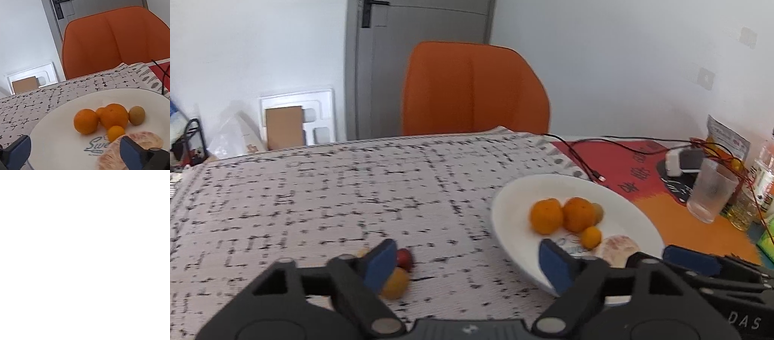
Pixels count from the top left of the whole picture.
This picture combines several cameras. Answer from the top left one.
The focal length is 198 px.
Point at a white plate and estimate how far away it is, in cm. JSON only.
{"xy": [161, 102], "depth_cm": 26.0}
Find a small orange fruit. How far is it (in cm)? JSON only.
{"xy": [115, 133], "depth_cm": 24.6}
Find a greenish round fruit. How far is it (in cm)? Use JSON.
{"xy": [137, 115], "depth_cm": 26.9}
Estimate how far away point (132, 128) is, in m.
0.274
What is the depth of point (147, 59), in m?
0.772
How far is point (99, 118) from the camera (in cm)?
28.4
